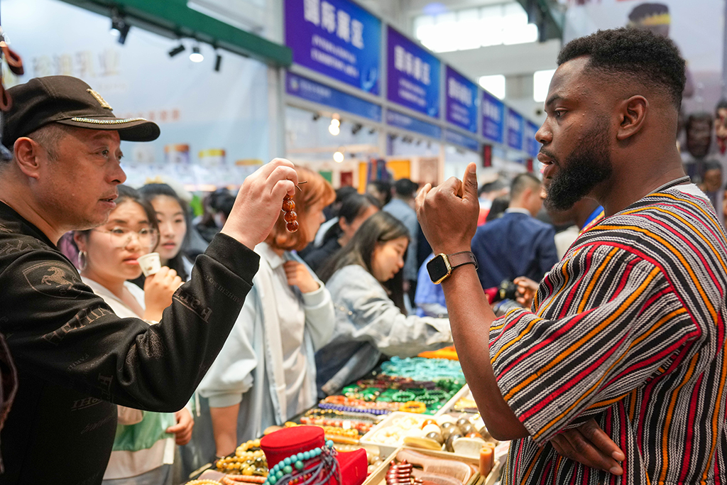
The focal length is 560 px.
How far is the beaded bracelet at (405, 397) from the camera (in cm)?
269.7
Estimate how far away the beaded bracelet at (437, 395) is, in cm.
273.4
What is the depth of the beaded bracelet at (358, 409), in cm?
249.2
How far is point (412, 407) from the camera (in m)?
2.51
